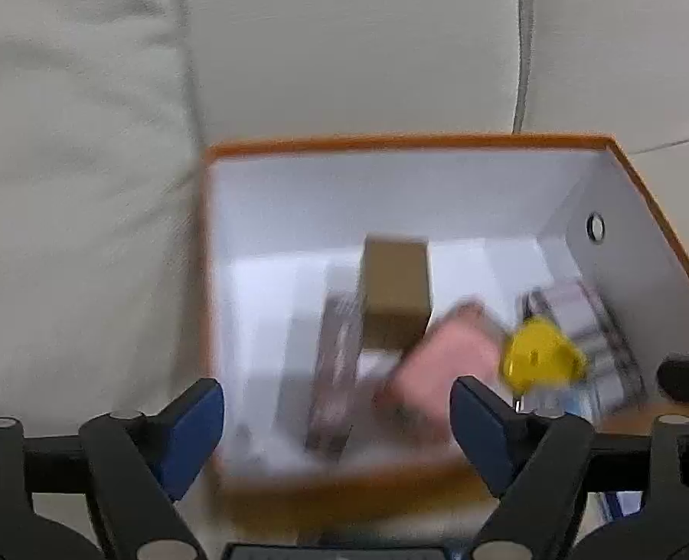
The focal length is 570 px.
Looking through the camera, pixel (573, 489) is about 7.4 centimetres away.
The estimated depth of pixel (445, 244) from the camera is 45.6 centimetres.
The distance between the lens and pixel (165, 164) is 33.7 centimetres.
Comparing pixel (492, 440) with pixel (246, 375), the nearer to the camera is pixel (492, 440).
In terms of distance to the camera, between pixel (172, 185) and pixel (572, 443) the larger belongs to pixel (172, 185).
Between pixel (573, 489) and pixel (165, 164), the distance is 31.6 centimetres.
